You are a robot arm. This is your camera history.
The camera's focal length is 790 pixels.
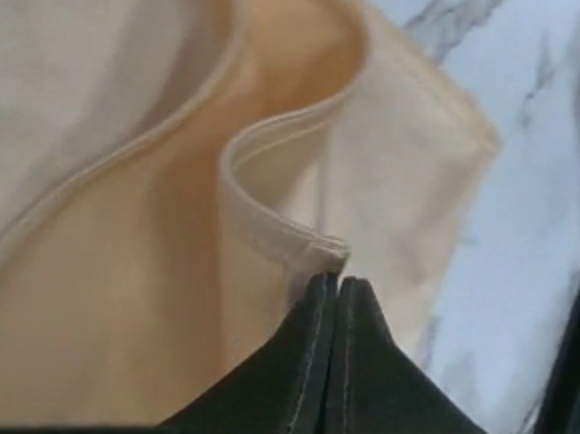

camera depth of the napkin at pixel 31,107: 165 millimetres.
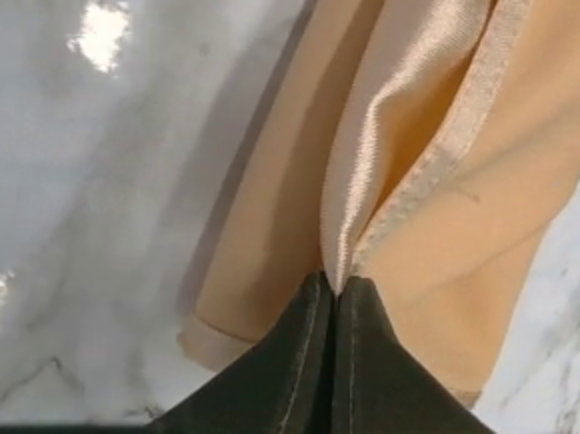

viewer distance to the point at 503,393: 242 millimetres.
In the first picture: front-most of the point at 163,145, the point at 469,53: The point at 163,145.
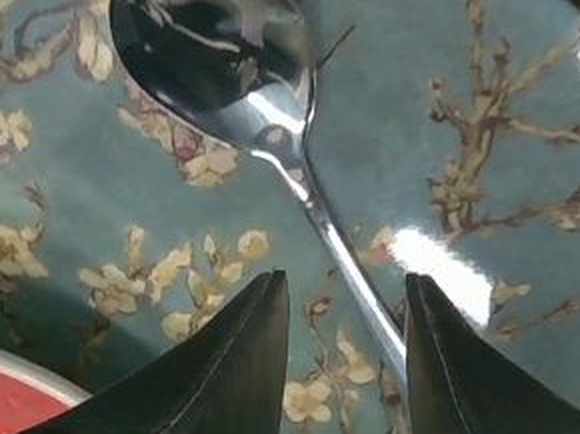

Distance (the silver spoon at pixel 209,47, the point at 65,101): 44 millimetres.
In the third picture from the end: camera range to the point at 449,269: 246 millimetres.
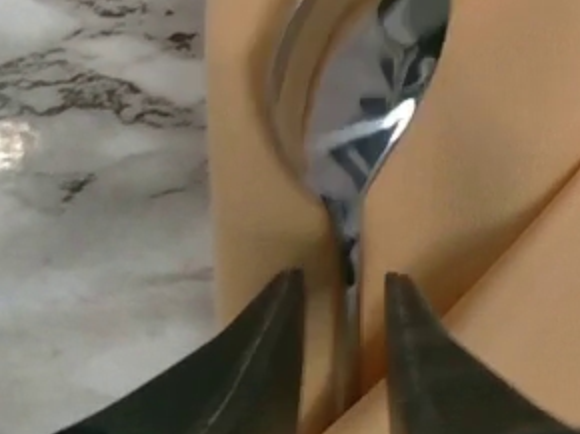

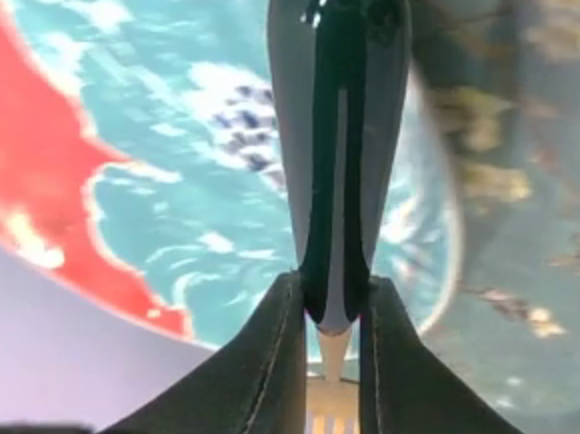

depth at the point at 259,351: 105 millimetres.
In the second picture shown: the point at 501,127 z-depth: 153 millimetres.
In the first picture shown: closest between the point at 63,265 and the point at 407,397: The point at 407,397.
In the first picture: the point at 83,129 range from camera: 172 millimetres.
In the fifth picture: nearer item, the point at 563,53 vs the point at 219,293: The point at 563,53.
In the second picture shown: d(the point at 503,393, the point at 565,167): 99 millimetres.
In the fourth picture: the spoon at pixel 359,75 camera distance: 135 millimetres.
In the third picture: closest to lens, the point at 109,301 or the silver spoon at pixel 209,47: The silver spoon at pixel 209,47.
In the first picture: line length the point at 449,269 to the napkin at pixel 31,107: 137 millimetres.
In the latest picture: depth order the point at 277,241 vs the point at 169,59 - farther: The point at 277,241.
